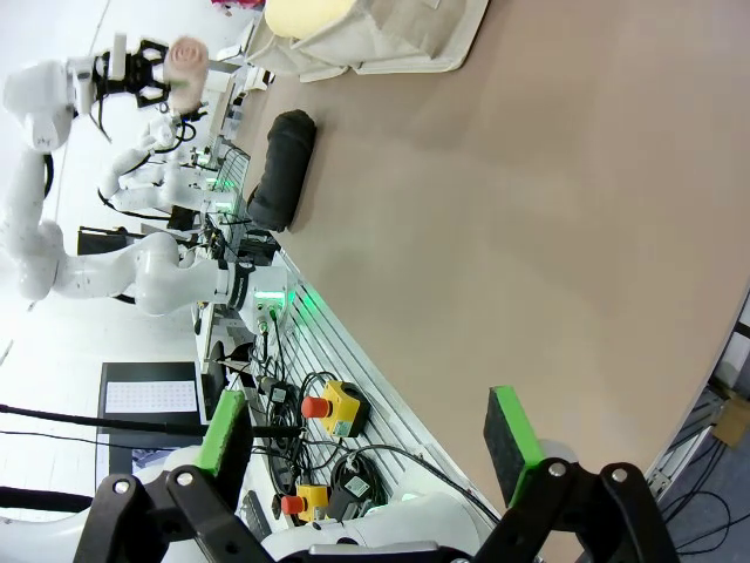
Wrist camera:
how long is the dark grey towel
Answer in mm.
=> 217 mm
